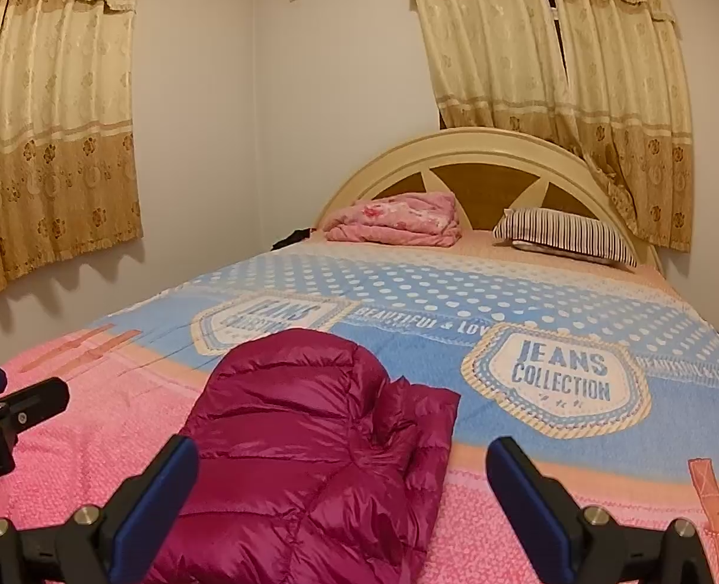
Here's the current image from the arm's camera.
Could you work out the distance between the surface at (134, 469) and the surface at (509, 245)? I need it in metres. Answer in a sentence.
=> In the real scene, the surface at (134, 469) and the surface at (509, 245) are separated by 1.559 metres, point to point.
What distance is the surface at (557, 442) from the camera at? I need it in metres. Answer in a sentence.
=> The depth of the surface at (557, 442) is 0.360 metres.
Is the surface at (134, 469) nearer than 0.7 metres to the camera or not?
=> Yes.
